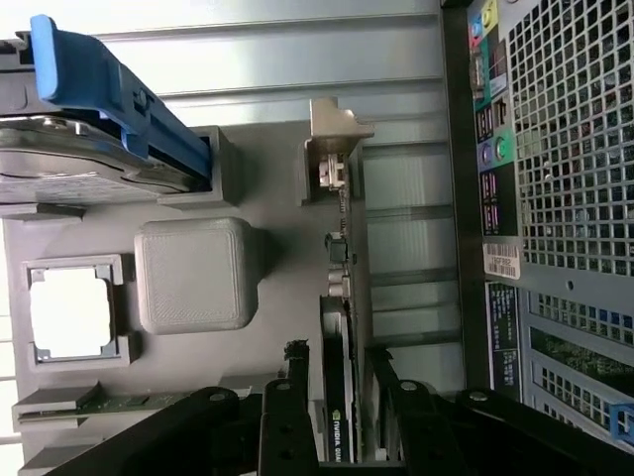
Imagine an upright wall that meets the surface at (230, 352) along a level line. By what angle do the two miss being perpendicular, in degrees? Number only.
2
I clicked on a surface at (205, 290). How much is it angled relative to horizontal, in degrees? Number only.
1
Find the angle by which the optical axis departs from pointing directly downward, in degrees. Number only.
1
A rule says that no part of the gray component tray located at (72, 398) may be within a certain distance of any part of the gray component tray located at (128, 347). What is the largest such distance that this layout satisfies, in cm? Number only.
1
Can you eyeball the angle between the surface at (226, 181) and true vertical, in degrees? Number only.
4
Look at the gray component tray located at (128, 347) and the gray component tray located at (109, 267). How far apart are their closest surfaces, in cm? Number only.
3
